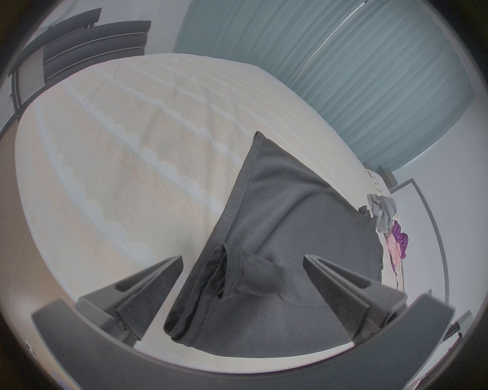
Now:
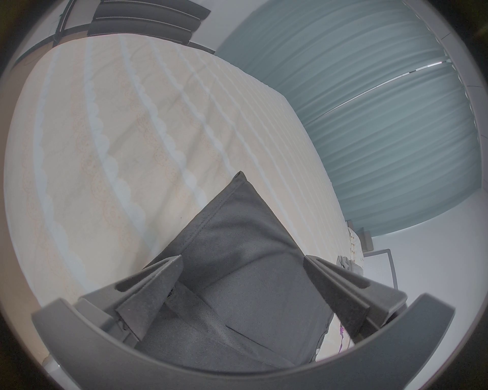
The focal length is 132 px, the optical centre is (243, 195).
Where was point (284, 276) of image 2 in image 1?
[329, 213]
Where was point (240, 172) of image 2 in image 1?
[257, 132]
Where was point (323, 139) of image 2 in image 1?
[312, 91]
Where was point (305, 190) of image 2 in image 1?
[315, 139]
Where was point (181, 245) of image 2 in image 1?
[238, 198]
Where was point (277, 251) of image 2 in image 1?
[315, 191]
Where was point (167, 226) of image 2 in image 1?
[220, 186]
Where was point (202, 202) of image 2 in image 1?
[239, 161]
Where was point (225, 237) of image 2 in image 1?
[270, 185]
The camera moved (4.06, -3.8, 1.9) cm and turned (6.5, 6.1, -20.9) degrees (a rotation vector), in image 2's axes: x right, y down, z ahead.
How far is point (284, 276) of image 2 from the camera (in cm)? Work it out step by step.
Same point in image 1: (329, 213)
Lens distortion: too large to triangulate
Depth ≈ 22.1 cm
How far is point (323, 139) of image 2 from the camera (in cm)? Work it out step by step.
Same point in image 1: (312, 91)
Lens distortion: too large to triangulate
Depth ≈ 122.6 cm
